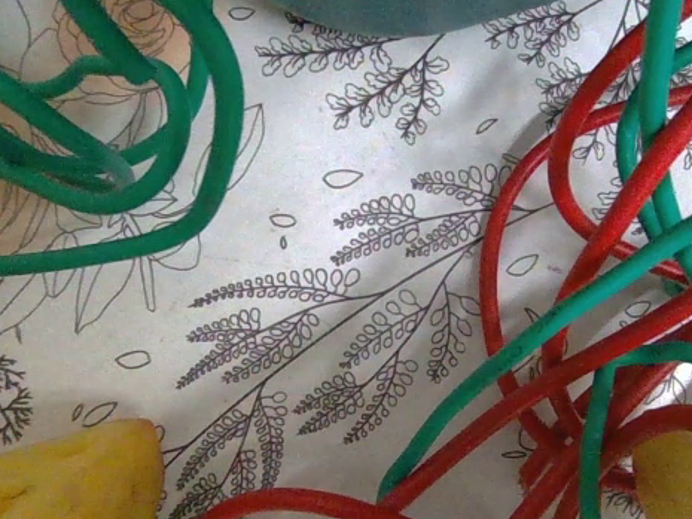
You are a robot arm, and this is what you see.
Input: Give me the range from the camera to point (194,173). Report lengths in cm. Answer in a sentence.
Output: It's roughly 10.5 cm from the lens.
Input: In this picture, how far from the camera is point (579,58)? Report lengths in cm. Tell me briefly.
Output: Looks like 11.0 cm.
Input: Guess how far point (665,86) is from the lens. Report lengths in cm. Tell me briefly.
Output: About 6.6 cm.
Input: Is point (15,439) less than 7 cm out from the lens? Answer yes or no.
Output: No.
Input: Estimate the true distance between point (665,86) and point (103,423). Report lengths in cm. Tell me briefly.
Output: Estimated: 9.8 cm.
